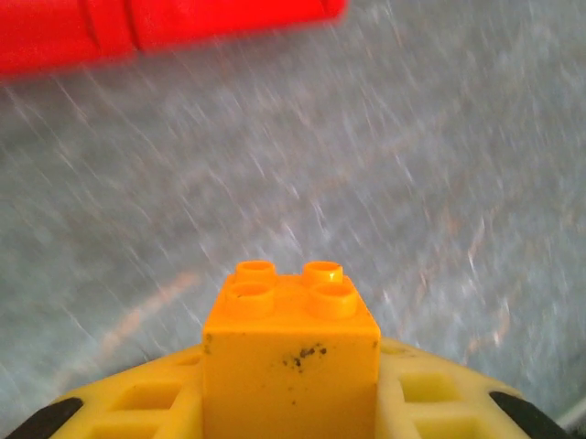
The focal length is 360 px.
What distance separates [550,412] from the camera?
279mm

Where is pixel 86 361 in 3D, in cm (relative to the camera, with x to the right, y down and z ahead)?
(-9.4, 6.6, 16.7)

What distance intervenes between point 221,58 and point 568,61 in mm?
342

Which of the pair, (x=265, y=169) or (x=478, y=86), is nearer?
(x=265, y=169)

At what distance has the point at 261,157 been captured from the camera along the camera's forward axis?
0.212 m

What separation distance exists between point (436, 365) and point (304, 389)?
0.090 feet

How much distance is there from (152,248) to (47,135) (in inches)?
2.86

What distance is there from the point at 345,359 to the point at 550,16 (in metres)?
0.427

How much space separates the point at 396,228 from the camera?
0.798 ft

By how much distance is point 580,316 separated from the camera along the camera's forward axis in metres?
0.307

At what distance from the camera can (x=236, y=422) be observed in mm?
67

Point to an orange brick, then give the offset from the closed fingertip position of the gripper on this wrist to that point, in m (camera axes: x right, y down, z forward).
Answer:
(291,338), offset (-0.001, -0.013, -0.028)

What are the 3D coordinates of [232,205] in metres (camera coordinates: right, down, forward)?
(-0.032, -0.009, 0.202)

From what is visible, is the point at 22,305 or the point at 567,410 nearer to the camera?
the point at 22,305

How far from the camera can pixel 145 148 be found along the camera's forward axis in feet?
0.614

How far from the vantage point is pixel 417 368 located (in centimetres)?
7.1

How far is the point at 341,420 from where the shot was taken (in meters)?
0.068

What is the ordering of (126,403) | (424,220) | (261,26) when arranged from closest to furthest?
1. (126,403)
2. (261,26)
3. (424,220)
